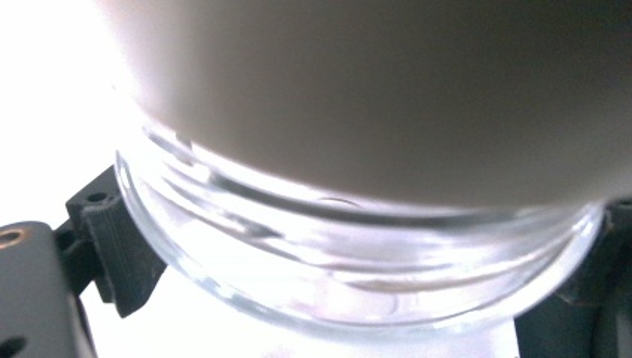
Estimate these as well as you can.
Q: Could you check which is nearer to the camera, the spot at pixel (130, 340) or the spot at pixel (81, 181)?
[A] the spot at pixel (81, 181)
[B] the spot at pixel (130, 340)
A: [B]
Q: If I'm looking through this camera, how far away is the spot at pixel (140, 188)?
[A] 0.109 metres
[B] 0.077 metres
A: [B]
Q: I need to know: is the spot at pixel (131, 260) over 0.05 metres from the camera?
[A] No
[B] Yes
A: [B]
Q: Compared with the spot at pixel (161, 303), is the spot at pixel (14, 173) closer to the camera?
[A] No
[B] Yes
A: [A]
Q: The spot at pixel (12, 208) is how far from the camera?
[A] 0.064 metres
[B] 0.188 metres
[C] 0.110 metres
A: [B]
